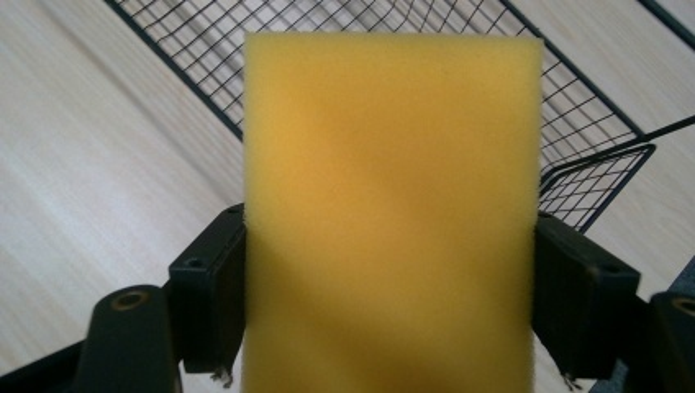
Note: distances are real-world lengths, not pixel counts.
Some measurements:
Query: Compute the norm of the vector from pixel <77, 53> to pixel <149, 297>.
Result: 25.2 centimetres
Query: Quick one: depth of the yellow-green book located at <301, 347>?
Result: Yellow-green book not found
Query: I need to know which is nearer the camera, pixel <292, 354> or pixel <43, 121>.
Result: Pixel <292, 354>
